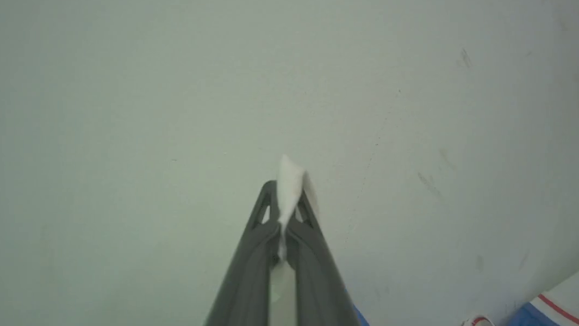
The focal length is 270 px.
Question: Please tell me the depth of the point at <516, 267> as seen from the camera.
Answer: Approximately 0.224 m.

Question: I'm wondering how far the point at <417, 78> is from the point at <45, 80>.
Answer: About 0.214 m.

Question: Which sits further from the lens, the point at <503, 212> or the point at <467, 40>?
Answer: The point at <503, 212>.

Question: For the log: distance between the point at <379, 109> and the point at <467, 40>?
Answer: Just about 0.084 m.

Question: Depth of the point at <417, 78> from the viewer?
Answer: Its depth is about 0.174 m.

Question: Which is at less depth: the point at <379, 109> or the point at <45, 80>?
Answer: Pretty sure it's the point at <45, 80>.

Question: What's the camera depth reading for the point at <16, 52>?
Answer: It's 0.127 m away.

